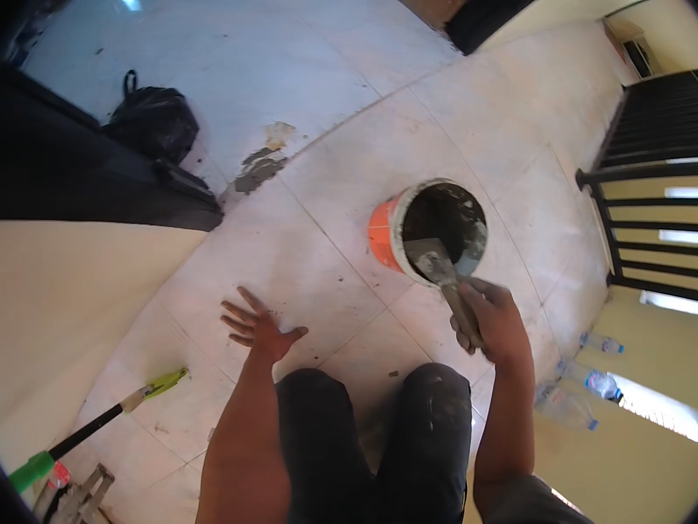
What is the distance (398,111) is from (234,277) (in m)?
0.537

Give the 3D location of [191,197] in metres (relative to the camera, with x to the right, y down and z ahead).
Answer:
(-0.235, -0.095, 0.343)

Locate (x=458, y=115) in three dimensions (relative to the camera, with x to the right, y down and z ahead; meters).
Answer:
(0.287, -0.390, 0.600)

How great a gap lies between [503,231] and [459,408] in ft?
1.567

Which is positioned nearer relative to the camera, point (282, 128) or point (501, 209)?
point (282, 128)

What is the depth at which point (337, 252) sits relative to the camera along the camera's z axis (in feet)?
1.899

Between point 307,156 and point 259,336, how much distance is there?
1.274 ft

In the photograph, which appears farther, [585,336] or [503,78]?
[585,336]

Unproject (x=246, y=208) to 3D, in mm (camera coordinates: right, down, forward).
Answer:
(-215, -111, 528)

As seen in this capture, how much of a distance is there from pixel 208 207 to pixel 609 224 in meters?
1.295

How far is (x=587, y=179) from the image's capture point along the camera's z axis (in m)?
0.666

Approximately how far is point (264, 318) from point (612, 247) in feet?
4.225

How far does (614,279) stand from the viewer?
0.766m

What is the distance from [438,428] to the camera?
44.8 cm

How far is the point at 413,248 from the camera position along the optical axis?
0.408 meters

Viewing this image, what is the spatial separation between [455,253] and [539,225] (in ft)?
1.393

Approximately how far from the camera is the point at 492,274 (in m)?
0.646

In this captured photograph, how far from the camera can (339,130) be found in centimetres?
55.0

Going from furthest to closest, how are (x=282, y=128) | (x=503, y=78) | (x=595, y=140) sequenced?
1. (x=595, y=140)
2. (x=503, y=78)
3. (x=282, y=128)

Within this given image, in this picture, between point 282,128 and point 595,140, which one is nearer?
point 282,128

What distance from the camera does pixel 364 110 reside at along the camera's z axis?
0.550 meters

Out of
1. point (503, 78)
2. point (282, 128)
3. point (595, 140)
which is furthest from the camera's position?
point (595, 140)

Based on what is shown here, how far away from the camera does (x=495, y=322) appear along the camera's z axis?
0.291 meters
